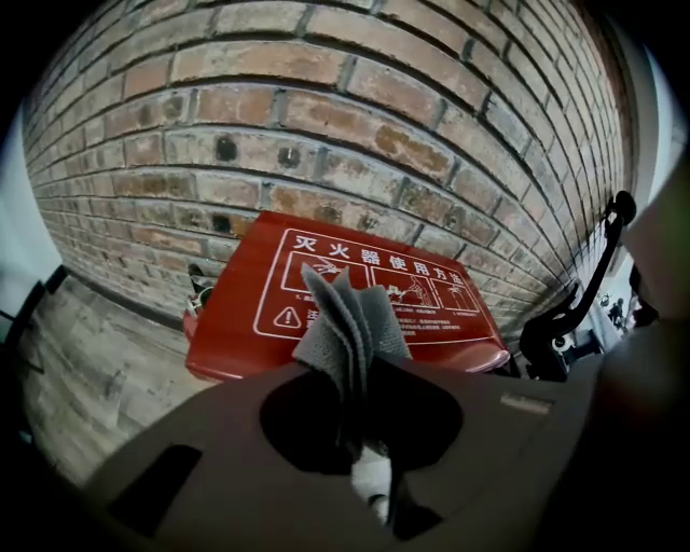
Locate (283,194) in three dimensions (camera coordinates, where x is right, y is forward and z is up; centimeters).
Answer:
(-9.0, 20.4, 11.1)

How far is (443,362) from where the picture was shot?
0.130 m

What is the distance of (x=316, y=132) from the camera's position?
0.507 feet

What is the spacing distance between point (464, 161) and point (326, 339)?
11.23 inches

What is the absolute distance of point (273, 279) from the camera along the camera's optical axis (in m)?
0.134

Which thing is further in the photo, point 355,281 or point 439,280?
point 439,280

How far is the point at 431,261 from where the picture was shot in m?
0.241

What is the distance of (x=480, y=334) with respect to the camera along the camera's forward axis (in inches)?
6.59

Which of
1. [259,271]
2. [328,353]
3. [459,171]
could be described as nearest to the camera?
[328,353]

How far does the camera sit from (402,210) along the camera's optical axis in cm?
23.4

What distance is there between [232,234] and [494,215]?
473 mm

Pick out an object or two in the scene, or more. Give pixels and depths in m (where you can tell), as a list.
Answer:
- cloth [352,327]
- box [430,325]: 0.155 m

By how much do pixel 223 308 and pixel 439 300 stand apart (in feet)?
0.723

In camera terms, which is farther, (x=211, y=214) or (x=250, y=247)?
(x=211, y=214)

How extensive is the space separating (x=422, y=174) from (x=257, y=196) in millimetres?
234

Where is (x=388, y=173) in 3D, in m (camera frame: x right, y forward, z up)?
(0.054, 0.194, 0.136)

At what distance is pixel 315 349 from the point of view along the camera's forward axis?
0.081 meters

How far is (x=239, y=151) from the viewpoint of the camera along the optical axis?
15.5cm
